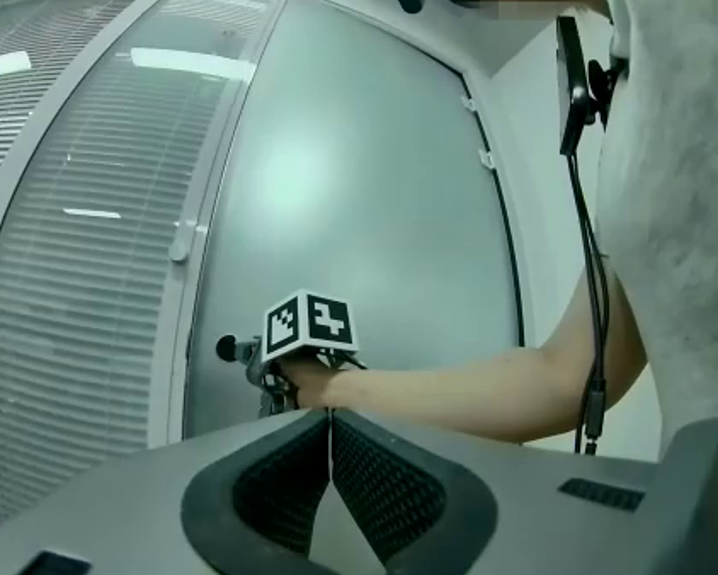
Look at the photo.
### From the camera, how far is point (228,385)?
37.5 centimetres

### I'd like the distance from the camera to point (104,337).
28.8 centimetres

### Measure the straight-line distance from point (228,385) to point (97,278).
28.8 centimetres

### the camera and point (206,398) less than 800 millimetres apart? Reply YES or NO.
YES

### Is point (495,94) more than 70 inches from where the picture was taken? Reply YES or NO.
NO

